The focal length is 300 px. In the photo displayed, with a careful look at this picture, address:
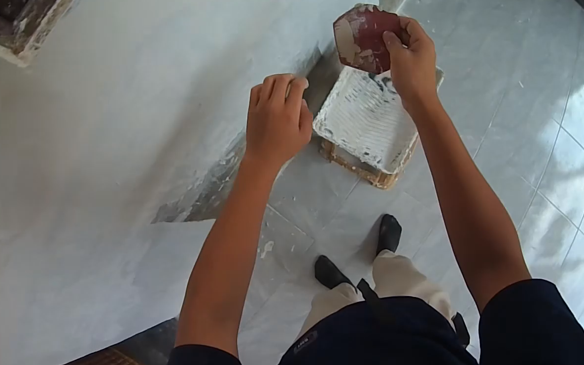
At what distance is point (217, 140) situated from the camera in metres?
0.730

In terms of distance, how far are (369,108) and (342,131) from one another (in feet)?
0.377

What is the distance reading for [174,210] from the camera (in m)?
0.774

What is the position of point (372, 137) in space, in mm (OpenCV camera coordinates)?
(234, -127, 856)

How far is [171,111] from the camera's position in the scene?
1.676ft

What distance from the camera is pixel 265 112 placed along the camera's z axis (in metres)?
0.399

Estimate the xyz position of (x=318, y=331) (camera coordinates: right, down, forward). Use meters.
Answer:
(0.047, 0.265, 0.489)

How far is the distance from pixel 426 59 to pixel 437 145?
0.345ft

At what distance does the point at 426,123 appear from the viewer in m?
0.323

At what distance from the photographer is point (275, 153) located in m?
0.401

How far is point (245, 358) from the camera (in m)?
1.256

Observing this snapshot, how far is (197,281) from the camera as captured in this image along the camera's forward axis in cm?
32.5

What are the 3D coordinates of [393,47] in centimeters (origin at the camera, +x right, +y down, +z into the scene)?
(12.7, -16.4, 33.3)

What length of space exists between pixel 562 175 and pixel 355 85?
4.299ft

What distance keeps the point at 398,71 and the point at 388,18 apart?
8.9 cm

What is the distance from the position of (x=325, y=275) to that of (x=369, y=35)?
109.3 centimetres

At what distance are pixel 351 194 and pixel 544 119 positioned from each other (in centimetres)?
116.4

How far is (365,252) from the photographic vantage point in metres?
1.271
